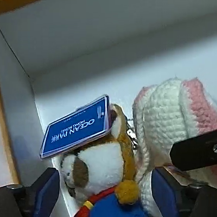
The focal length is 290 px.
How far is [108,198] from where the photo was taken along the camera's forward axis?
18.9 cm

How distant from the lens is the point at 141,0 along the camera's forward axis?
0.849 ft

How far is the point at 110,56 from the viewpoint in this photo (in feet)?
0.999

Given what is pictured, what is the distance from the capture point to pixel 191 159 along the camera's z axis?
0.151 meters

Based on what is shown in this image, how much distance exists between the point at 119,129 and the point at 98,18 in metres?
0.113

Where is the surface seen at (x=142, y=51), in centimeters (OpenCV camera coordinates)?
(3.6, -6.0, 30.5)

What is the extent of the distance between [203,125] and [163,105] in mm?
29

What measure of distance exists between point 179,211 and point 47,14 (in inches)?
7.59

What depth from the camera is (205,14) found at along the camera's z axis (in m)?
0.311

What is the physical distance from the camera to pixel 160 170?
5.39 inches

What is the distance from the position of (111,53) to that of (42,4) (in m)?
0.106

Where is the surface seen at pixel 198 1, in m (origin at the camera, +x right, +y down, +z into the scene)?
(0.096, -0.114, 0.286)

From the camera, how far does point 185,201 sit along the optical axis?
0.338 ft

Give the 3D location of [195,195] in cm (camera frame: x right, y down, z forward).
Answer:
(3.2, 3.2, 10.2)

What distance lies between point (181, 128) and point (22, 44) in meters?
0.159

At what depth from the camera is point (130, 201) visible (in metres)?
0.178

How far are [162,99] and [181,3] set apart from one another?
144 mm

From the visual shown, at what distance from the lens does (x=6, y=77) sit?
0.658 feet
